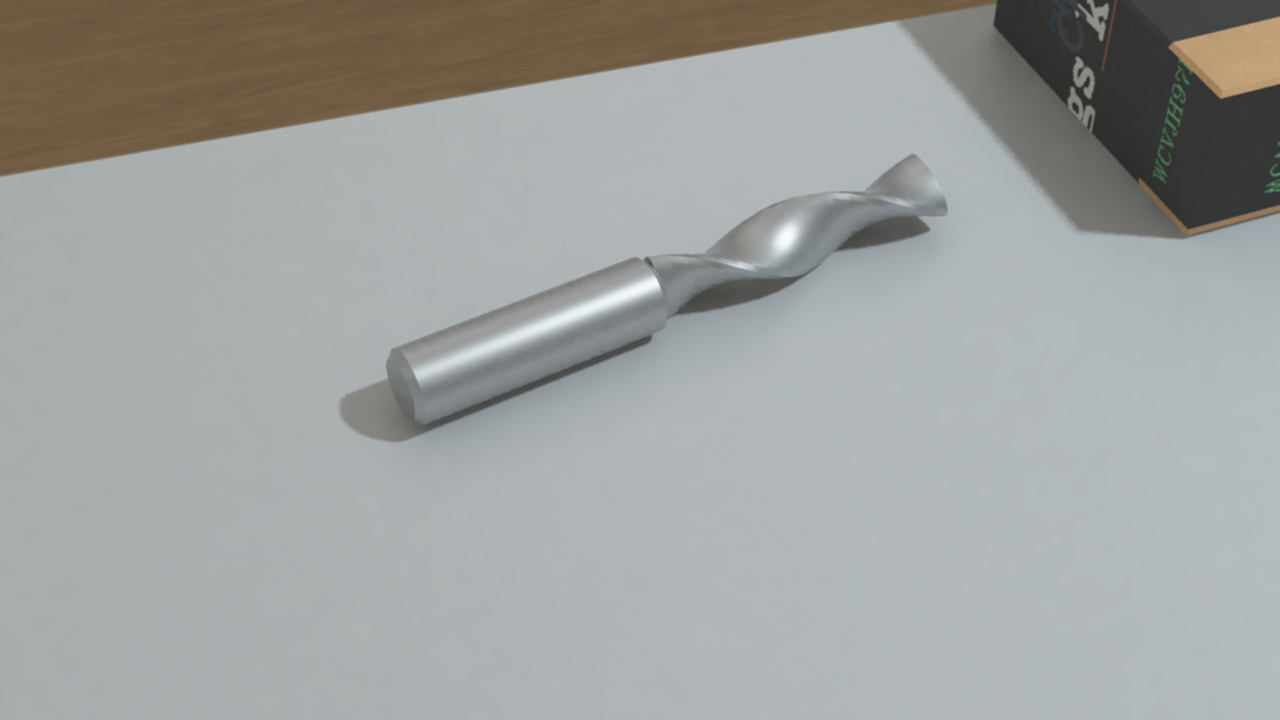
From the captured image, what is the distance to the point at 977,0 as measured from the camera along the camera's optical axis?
195.9 centimetres

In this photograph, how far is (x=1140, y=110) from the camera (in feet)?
1.12

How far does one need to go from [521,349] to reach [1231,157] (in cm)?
12.4

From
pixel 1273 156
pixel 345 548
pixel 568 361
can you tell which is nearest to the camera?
pixel 345 548

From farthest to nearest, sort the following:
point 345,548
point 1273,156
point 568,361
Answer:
point 1273,156 → point 568,361 → point 345,548

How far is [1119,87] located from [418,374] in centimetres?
13.7

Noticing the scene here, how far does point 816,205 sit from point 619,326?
4.2 centimetres

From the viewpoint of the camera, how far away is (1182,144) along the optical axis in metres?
0.33

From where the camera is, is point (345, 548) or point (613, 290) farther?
point (613, 290)

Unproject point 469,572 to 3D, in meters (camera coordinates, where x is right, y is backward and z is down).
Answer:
(-0.025, -0.283, 0.031)

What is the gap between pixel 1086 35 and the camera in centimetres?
35.2

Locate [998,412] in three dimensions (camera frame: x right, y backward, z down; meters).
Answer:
(0.056, -0.307, 0.008)

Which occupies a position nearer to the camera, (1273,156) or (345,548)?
(345,548)

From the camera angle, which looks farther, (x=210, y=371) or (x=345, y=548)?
(x=210, y=371)

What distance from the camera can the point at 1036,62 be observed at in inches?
14.61

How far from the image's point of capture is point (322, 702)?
26.7 centimetres

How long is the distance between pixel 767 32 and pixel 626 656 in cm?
168.9

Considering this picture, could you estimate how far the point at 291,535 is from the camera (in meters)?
0.29

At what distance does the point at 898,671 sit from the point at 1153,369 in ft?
0.25

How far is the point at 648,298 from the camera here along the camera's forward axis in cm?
31.1

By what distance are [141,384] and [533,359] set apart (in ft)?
0.21

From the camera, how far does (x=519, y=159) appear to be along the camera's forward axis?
35.4 centimetres

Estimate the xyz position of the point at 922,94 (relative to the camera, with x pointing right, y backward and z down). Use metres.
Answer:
(0.053, -0.369, -0.050)
